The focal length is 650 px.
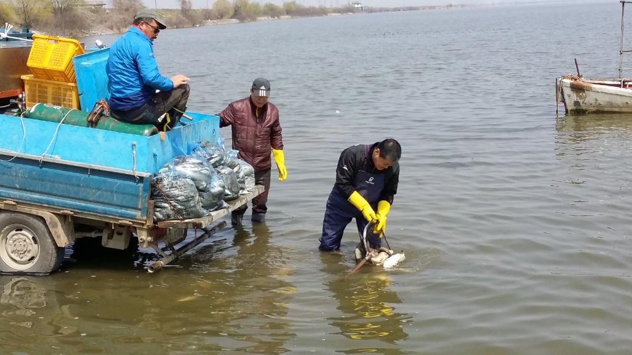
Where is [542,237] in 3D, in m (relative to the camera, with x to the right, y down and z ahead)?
(2.50, 0.66, 7.19)

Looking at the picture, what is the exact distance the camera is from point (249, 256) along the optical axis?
6.86m

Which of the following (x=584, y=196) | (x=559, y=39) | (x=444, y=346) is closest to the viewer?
(x=444, y=346)

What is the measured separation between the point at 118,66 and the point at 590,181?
6.89m

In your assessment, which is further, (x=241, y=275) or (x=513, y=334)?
(x=241, y=275)

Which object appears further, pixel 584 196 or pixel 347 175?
pixel 584 196

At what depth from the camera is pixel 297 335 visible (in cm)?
508

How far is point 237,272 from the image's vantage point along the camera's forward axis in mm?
6391

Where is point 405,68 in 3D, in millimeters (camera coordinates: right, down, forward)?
(3630, -4459, 26516)

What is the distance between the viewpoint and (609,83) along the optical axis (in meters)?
15.3

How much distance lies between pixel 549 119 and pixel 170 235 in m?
10.8

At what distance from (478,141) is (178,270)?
7.55m

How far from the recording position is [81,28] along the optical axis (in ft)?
222

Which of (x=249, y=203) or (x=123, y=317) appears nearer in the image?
(x=123, y=317)

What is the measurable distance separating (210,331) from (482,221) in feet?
13.0

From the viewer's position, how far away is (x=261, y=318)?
17.6 ft

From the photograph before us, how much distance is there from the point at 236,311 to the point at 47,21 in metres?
62.8

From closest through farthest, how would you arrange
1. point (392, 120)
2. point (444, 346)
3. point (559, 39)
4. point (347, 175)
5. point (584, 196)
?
point (444, 346), point (347, 175), point (584, 196), point (392, 120), point (559, 39)

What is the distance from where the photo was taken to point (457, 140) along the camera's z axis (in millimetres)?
12469

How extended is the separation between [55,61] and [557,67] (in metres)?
21.7

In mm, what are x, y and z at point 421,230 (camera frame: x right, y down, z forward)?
(1232, 618, 7625)

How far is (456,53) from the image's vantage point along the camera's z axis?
32.5m

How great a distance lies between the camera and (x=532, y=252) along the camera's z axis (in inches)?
268
